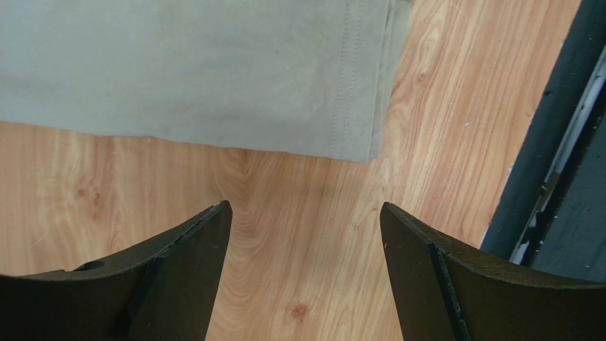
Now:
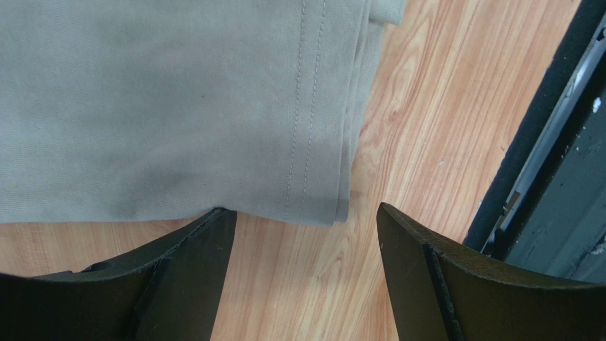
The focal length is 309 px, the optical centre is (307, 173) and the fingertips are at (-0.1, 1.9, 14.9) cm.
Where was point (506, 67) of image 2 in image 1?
[522, 40]
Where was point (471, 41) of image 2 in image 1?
[486, 20]
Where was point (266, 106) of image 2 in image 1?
[320, 63]
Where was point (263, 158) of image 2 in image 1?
[316, 103]
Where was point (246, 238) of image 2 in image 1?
[297, 176]
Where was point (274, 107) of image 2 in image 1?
[326, 63]
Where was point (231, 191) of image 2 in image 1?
[290, 130]
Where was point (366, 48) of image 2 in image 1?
[396, 17]
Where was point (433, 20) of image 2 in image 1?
[451, 3]
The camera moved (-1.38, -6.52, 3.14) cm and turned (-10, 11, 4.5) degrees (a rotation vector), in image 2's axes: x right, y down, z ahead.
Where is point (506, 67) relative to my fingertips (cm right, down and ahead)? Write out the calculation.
Match in image 1: (522, 40)
Lens distortion: small
Without the rotation = (522, 40) rotated by (10, -11, -4.5) degrees = (446, -26)
Parallax in y = -26 - 67 = -93 px
Pixels from centre = -26 - 173 = -199 px
Depth = (focal length * move down - pixels from centre * move ahead) / parallax = (309 * (-6.52) - (-199) * 3.14) / (-93) = (-2014.68 - (-624.86)) / (-93) = -1389.82 / (-93) = 14.9 cm
Right of the camera: about 9.8 cm
Down from the camera: about -5.2 cm
Offset = (right, down, depth) - fingertips = (9.8, -5.2, 14.9) - (-0.1, 1.9, 14.9) = (9.9, -7.1, 0.0) cm
Between the fingers? no
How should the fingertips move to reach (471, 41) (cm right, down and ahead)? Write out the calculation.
Match in image 1: (486, 20)
Lens distortion: small
Without the rotation = (486, 20) rotated by (10, -11, -4.5) degrees = (414, -49)
Parallax in y = -49 - 41 = -90 px
Pixels from centre = -49 - 173 = -222 px
Depth = (focal length * move down - pixels from centre * move ahead) / parallax = (309 * (-6.52) - (-222) * 3.14) / (-90) = (-2014.68 - (-697.08)) / (-90) = -1317.6 / (-90) = 14.6 cm
Right of the camera: about 7.9 cm
Down from the camera: about -6.3 cm
Offset = (right, down, depth) - fingertips = (7.9, -6.3, 14.6) - (-0.1, 1.9, 14.9) = (8.0, -8.2, -0.3) cm
Between the fingers? no
